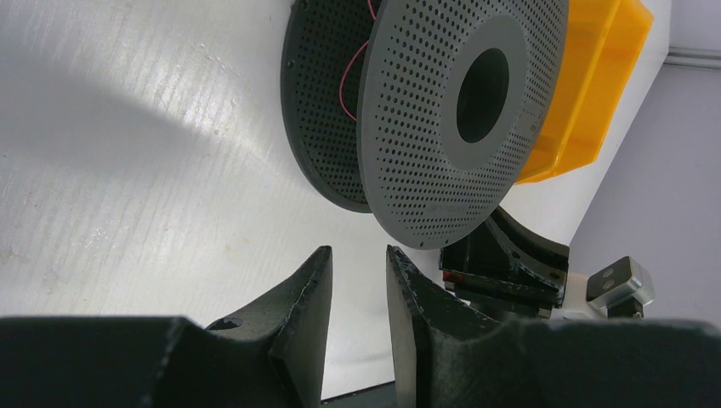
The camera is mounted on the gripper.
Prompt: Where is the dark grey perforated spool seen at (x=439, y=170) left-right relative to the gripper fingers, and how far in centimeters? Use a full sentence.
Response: Seen from the wrist camera, the dark grey perforated spool seen at (x=439, y=170) is offset from the fingertips by 4.3 centimetres to the right.

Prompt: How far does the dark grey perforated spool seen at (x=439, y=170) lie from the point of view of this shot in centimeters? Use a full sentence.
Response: Seen from the camera, the dark grey perforated spool seen at (x=439, y=170) lies at a depth of 21.4 centimetres.

